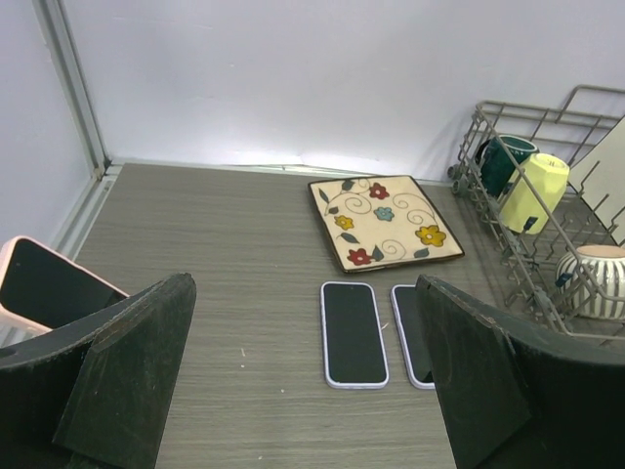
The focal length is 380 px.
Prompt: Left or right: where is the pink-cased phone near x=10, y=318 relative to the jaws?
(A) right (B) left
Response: B

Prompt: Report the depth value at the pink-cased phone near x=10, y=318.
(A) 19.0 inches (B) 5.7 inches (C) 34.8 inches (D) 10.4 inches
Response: D

